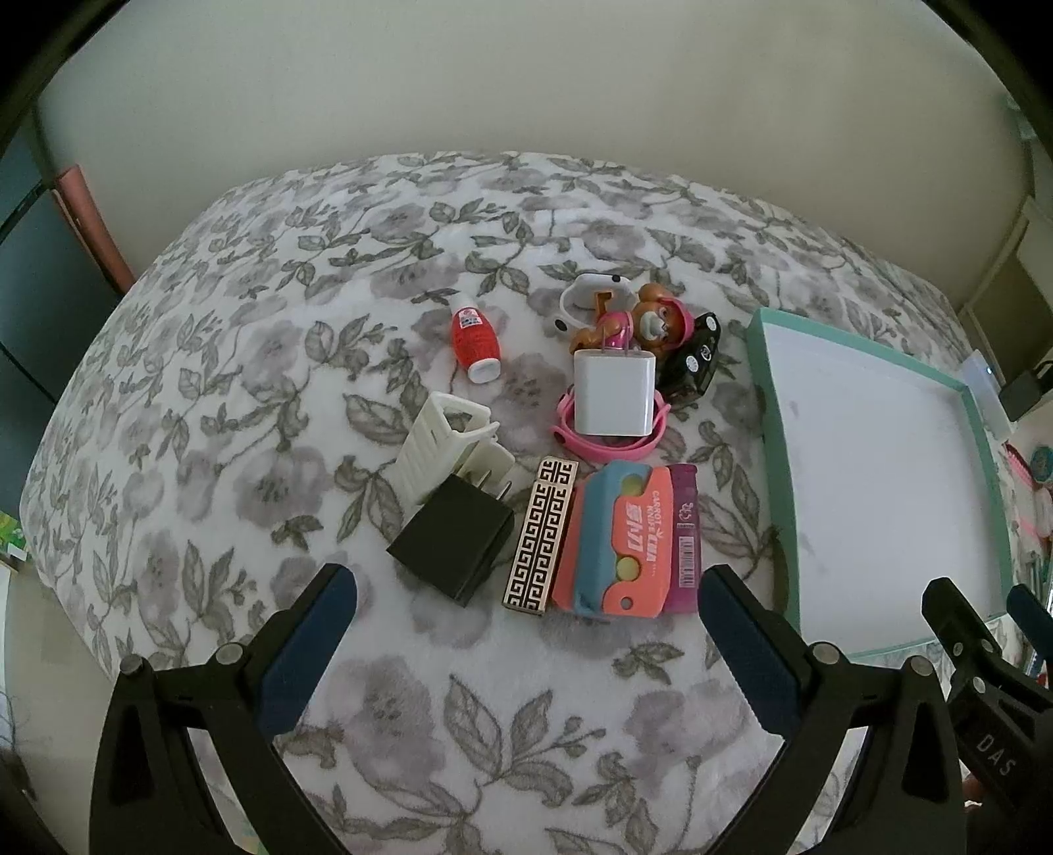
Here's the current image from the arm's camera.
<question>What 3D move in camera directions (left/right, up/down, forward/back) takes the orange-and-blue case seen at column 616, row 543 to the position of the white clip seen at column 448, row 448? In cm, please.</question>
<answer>left 7.1 centimeters, up 3.9 centimeters and forward 1.5 centimeters</answer>
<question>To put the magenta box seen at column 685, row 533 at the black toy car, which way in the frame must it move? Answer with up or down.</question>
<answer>up</answer>
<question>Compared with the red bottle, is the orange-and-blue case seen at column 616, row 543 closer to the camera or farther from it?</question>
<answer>closer</answer>
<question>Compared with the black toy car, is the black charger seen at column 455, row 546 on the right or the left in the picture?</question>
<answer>left</answer>
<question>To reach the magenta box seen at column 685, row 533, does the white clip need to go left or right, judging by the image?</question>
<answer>right</answer>
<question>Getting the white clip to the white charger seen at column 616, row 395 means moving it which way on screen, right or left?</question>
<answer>right</answer>
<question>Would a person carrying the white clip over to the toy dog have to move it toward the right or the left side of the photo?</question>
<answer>right</answer>
